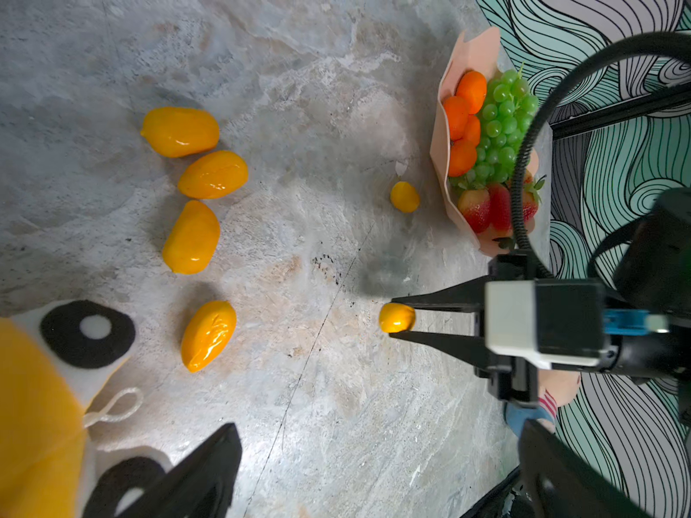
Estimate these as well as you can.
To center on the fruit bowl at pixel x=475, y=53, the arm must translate right.
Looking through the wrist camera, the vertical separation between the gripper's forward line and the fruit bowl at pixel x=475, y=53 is 14 cm up.
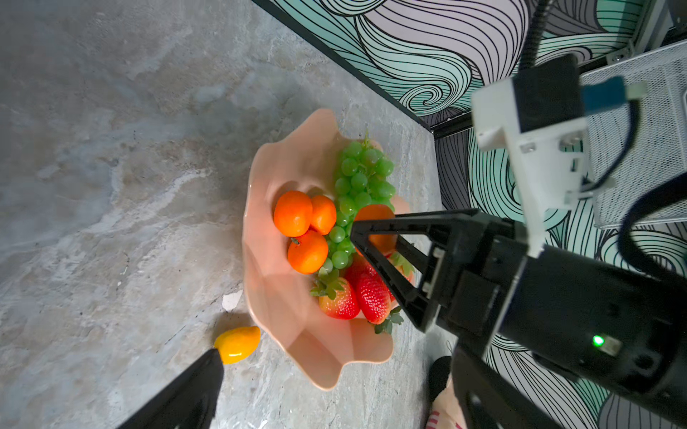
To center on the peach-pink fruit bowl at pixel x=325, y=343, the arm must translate left.
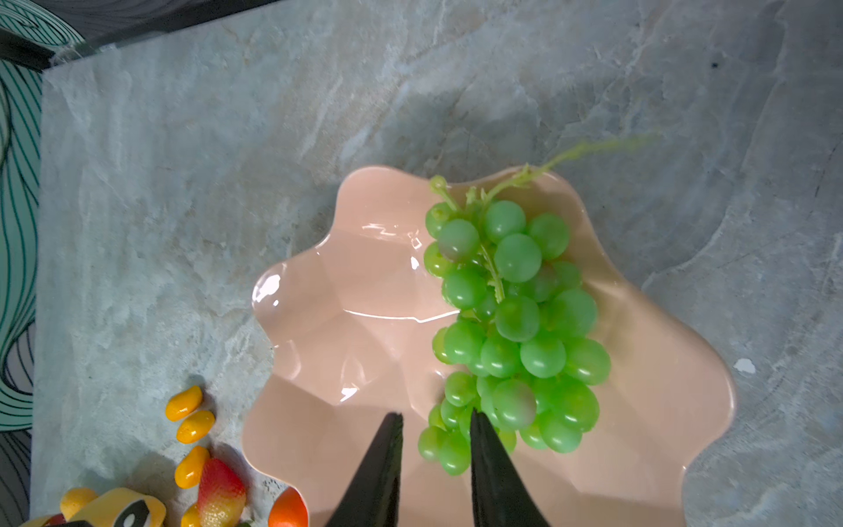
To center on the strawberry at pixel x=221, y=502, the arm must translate left.
